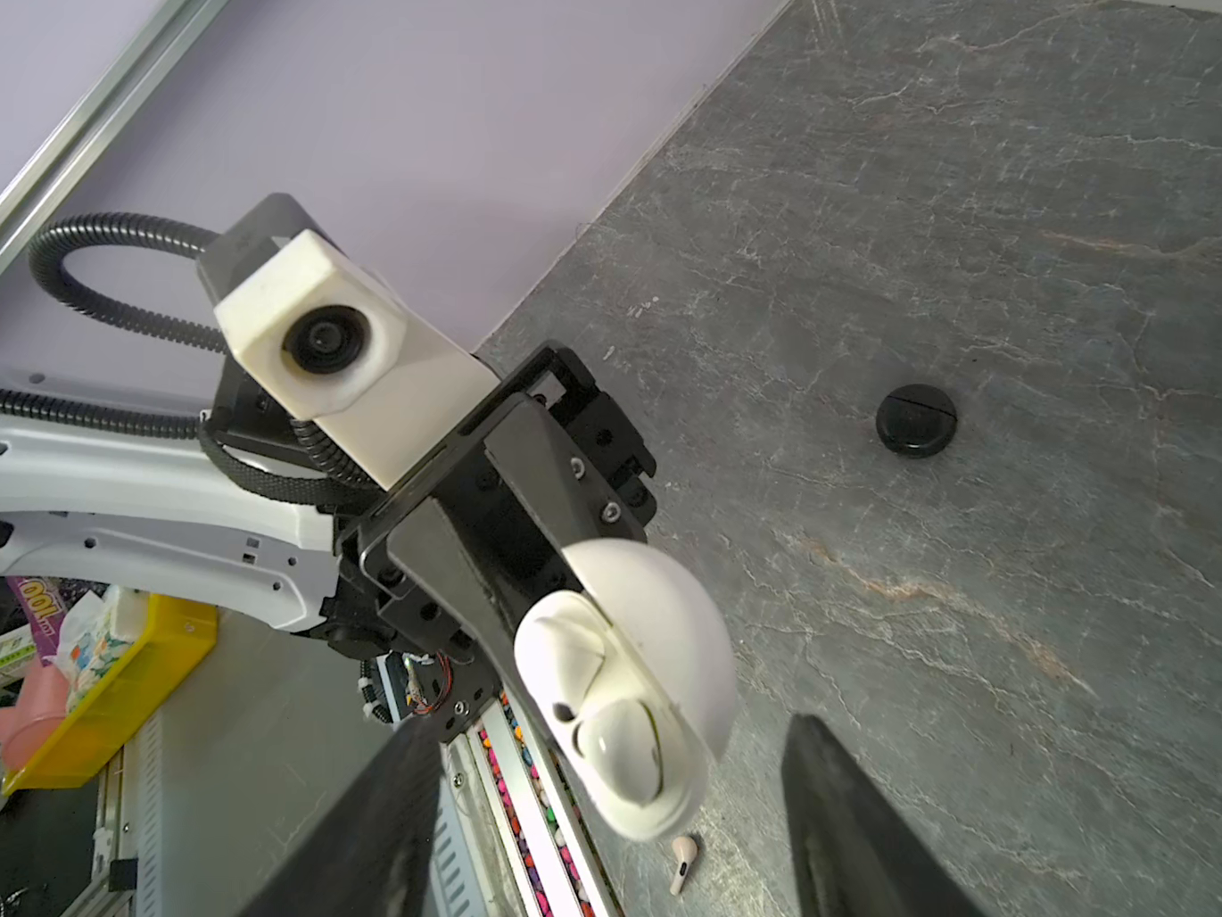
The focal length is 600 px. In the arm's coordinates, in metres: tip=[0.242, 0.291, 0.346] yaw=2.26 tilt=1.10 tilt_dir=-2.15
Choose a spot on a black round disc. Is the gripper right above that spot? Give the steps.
Black round disc: at (917, 411)
Spot straight below the gripper: (652, 756)
Gap right in the image ≈ 0.060 m
Gap up in the image ≈ 0.200 m
Image right, in the arm's axes = (cos(yaw), sin(yaw)) = (cos(2.26), sin(2.26)) = (-0.636, 0.772)
Image up, in the arm's axes = (-sin(yaw), cos(yaw)) = (-0.772, -0.636)
Move = gap right × image right + gap up × image up = 0.060 × (-0.636, 0.772) + 0.200 × (-0.772, -0.636) = (-0.193, -0.081) m
New position = tip + move = (0.242, 0.291) + (-0.193, -0.081) = (0.049, 0.210) m
Distance to move = √((-0.193)² + (-0.081)²) = 0.209 m
Lined up (within 0.02 m)? 0.209 ≥ 0.02, so no
